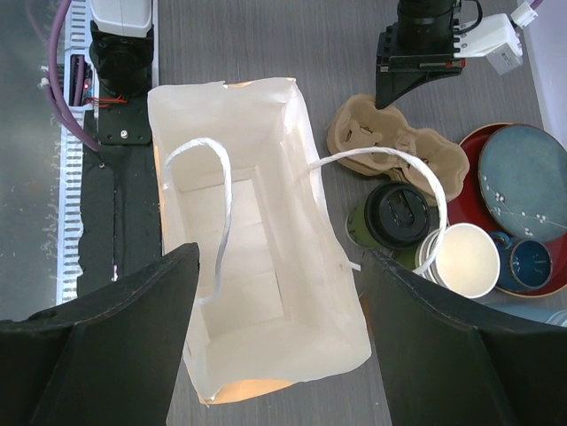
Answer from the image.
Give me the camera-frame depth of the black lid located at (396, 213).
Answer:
42.9 centimetres.
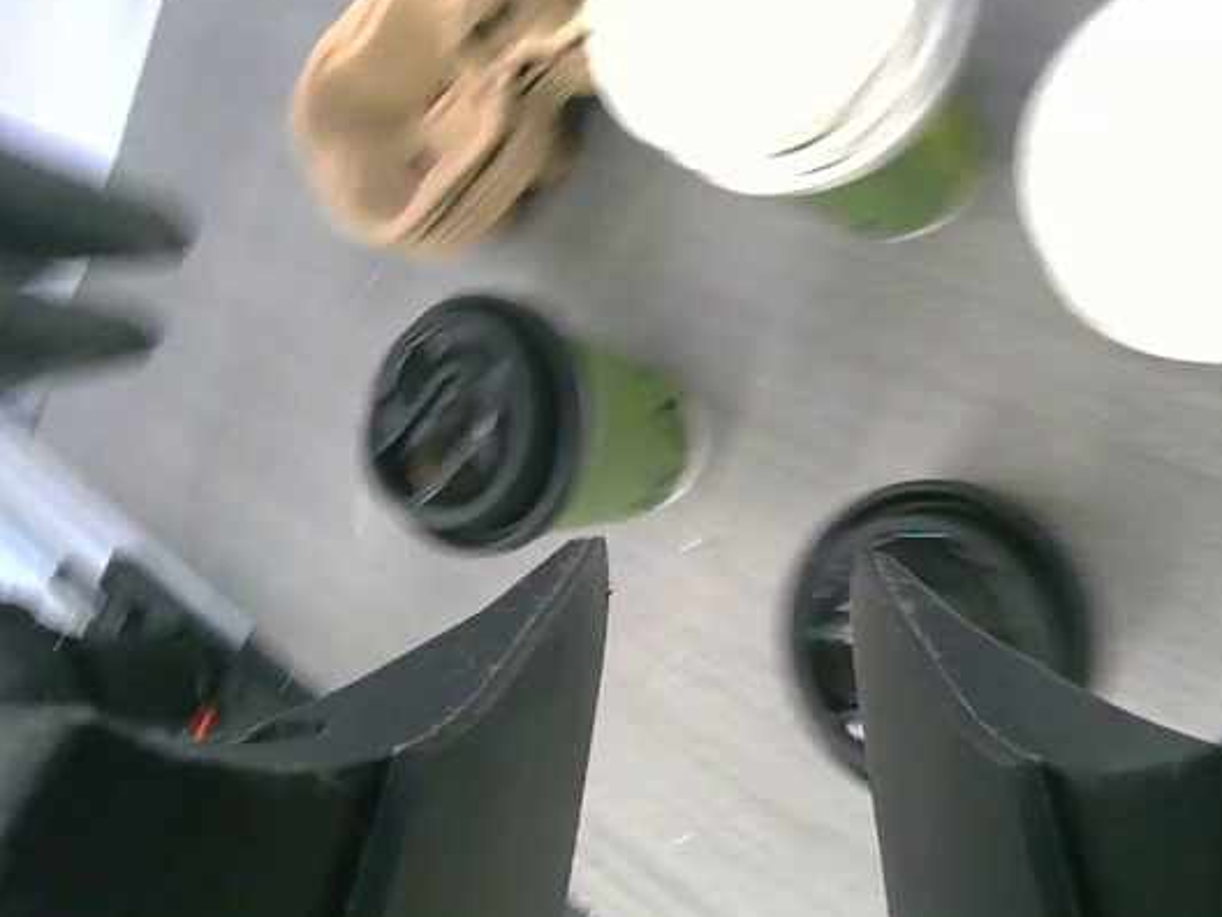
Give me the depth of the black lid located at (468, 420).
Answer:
29.1 centimetres.
